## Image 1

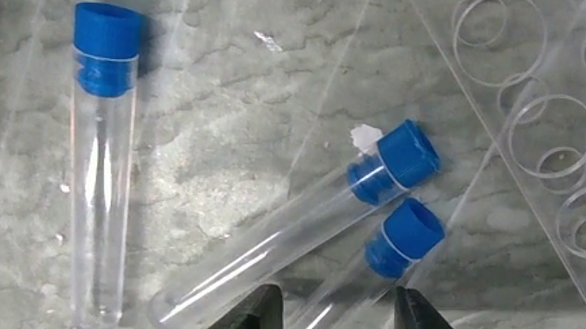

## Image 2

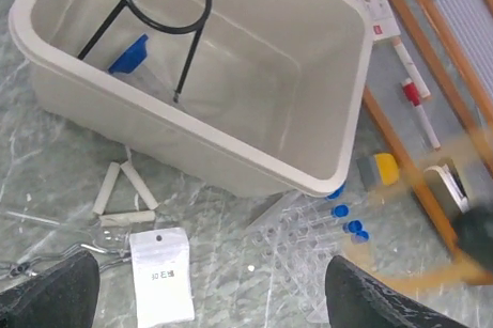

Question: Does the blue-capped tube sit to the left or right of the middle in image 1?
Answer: Right.

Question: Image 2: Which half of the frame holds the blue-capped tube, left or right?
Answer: Left.

